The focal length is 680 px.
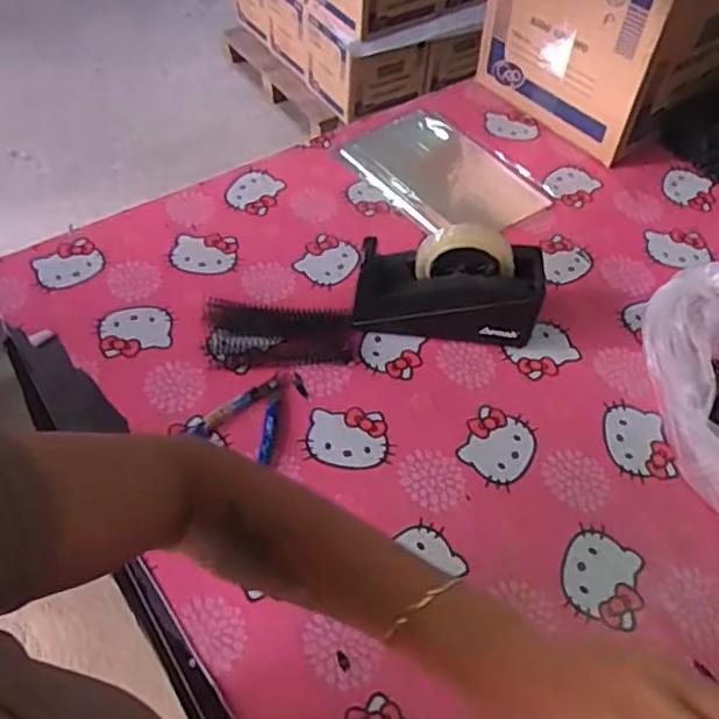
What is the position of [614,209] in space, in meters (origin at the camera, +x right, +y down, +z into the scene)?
(0.360, -0.211, 0.959)

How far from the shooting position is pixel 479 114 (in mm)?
1085

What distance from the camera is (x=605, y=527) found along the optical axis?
662 millimetres

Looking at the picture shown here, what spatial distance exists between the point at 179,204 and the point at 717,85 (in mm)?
819

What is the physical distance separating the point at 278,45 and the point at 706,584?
242.6cm

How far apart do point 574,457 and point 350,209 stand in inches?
17.57

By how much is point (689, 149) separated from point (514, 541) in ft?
2.289

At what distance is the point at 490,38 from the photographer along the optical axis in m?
1.111

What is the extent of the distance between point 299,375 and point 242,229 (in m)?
0.256

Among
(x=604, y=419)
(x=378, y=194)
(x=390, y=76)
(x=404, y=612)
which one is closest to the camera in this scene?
(x=404, y=612)

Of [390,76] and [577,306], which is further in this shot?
[390,76]

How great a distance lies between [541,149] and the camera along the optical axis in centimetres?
107.9

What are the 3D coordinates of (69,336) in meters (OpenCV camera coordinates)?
(-0.331, -0.026, 0.777)

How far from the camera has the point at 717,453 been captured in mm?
683

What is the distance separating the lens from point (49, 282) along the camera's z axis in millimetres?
836

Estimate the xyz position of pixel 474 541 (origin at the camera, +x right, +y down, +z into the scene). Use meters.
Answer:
(0.108, 0.172, 0.643)

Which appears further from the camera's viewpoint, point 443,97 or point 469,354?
point 443,97

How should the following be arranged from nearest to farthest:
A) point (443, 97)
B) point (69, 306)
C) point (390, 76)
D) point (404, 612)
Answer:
point (404, 612) → point (69, 306) → point (443, 97) → point (390, 76)

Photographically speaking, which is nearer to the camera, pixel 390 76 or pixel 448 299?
pixel 448 299

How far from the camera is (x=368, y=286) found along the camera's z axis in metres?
0.766

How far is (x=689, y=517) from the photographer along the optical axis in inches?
26.42

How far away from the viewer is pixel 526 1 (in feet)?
3.320

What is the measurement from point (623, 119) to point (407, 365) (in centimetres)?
51.6
